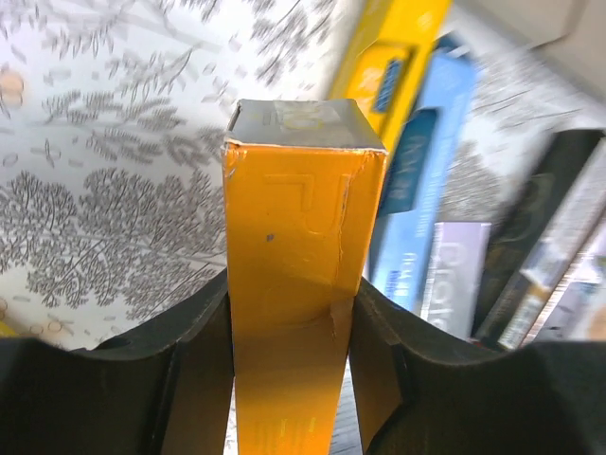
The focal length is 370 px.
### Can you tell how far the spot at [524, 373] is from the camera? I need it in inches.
That's 1.4 inches.

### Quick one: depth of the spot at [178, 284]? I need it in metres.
Roughly 0.228 metres from the viewpoint.

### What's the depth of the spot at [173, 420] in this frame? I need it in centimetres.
The depth is 6.6 centimetres.

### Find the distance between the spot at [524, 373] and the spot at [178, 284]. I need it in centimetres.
That's roughly 21.5 centimetres.

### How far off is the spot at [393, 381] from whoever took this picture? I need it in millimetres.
It's 71 millimetres away.

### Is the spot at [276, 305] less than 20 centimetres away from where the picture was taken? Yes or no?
yes

